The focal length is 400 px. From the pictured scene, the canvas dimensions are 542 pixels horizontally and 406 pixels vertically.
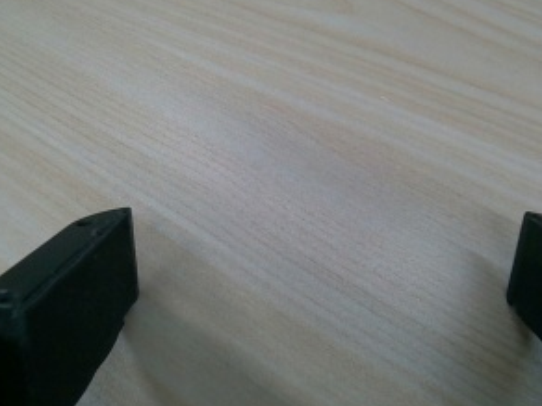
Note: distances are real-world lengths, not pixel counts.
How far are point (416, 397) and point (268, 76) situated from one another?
0.100 meters

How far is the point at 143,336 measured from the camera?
0.316 feet

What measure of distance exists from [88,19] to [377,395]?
0.152 metres

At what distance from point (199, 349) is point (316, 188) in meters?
0.051

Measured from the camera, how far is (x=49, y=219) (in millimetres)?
110

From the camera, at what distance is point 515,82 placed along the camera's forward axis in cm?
12.7

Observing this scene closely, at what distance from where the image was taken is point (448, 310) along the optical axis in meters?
0.097

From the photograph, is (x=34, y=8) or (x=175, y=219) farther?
(x=34, y=8)

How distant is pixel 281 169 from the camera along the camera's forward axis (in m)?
0.115

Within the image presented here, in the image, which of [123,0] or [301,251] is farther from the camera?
[123,0]

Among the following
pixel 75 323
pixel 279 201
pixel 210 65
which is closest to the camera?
pixel 75 323

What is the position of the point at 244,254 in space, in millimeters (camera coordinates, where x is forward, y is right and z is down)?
(105, -7, 13)

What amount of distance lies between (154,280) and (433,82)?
0.104m

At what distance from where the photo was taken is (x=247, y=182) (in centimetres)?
11.4

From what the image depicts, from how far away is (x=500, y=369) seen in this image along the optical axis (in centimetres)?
9.0

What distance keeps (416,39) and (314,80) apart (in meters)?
0.041

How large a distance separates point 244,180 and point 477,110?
76mm

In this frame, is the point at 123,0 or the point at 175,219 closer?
the point at 175,219

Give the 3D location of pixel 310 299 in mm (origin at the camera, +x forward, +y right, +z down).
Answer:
(99, 10, 24)

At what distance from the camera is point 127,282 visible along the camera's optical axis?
0.273 ft

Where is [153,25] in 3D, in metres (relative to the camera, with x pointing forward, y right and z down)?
(0.143, -0.042, -0.064)

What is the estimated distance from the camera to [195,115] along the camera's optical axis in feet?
0.408

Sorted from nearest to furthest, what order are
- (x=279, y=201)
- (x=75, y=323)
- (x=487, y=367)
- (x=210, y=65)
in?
(x=75, y=323) < (x=487, y=367) < (x=279, y=201) < (x=210, y=65)
